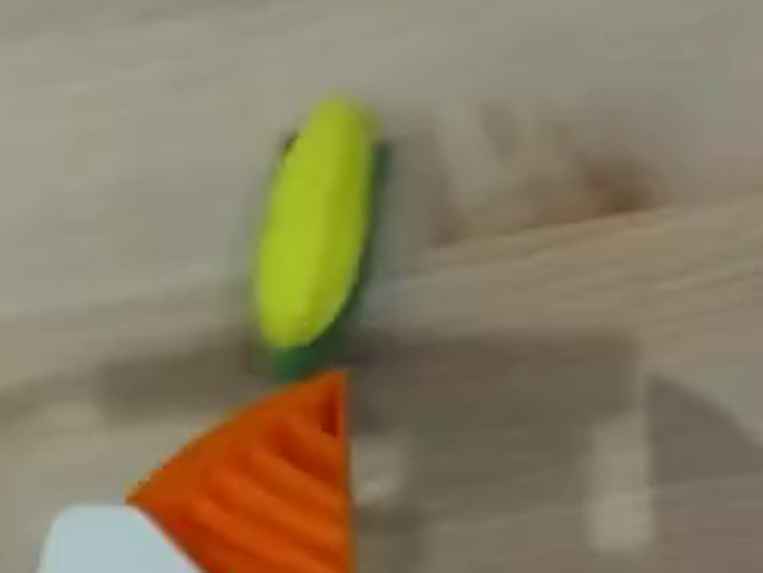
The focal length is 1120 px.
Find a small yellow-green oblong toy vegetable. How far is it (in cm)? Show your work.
Pixel: (320, 225)
Opposite edges: (257, 228), (371, 251)
Size in pixels = sqrt((371 - 257)**2 + (251 - 228)**2) = 116 px
True size ~ 3.7 cm
Distance = focal length * true size / size in pixels = 1120 * 3.7 / 116 = 35.7 cm
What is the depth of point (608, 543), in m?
0.37
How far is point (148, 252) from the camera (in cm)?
38.1
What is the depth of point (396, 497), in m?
0.37
